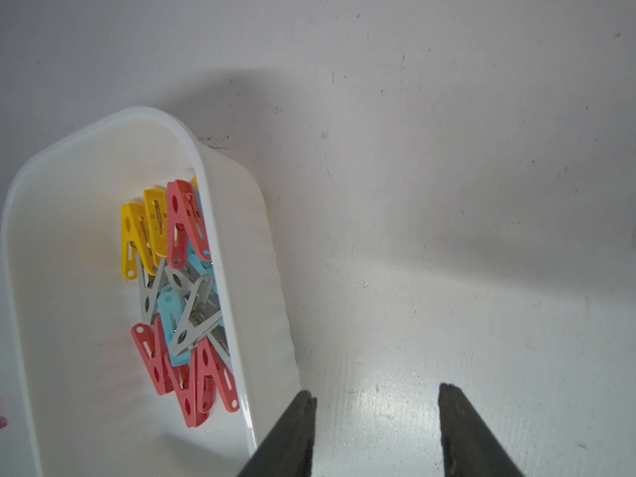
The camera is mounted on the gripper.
In the camera image, with column numbers increasing leftward, does the light blue clothespin near (x=171, y=304) have a larger or smaller column number than the gripper?
larger
In the camera's view, would moving the gripper a little to the left bring it sideways nearer to the red clothespin near (x=185, y=215)?
yes
If you kept only the pixel columns with index below width / 2, would the red clothespin near (x=185, y=215) still be visible?
yes
